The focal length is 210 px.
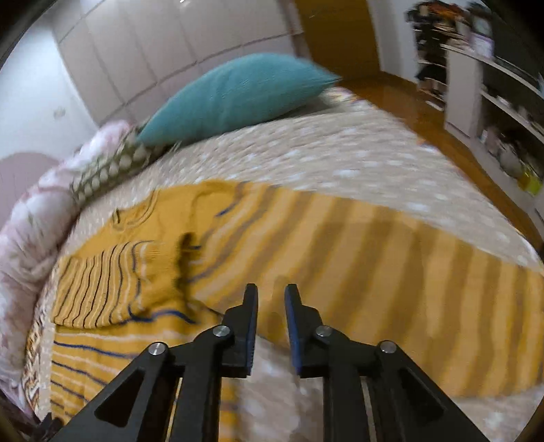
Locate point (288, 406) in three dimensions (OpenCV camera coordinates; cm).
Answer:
(1.2, 12.8, 10.4)

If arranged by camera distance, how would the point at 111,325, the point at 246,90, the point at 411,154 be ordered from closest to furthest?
the point at 111,325
the point at 411,154
the point at 246,90

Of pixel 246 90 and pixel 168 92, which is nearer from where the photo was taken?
pixel 246 90

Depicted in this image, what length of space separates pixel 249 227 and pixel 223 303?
8.0 centimetres

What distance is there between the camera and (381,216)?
6.87 inches

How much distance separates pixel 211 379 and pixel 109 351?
0.721 feet

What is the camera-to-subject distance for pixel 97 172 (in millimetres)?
434

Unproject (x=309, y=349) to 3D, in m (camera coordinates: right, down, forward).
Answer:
(0.014, 0.048, 0.067)

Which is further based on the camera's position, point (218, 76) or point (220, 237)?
point (218, 76)

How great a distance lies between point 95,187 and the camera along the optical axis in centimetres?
44.5

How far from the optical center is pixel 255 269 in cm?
17.7

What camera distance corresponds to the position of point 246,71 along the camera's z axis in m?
0.324

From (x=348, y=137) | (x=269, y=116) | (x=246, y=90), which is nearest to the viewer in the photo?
(x=348, y=137)

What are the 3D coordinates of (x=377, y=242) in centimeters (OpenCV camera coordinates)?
(8.9, 1.7, 16.0)

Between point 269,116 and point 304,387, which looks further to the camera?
point 269,116

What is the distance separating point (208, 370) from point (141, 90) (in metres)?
2.266

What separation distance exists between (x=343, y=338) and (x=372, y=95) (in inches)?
86.55

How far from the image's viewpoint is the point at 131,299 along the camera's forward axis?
167 millimetres

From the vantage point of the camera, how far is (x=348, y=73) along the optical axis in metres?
2.045

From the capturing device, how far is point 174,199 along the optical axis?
28.0 centimetres

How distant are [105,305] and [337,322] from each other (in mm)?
248

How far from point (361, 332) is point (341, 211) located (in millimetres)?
110

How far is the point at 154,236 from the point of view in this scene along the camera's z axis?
0.798ft
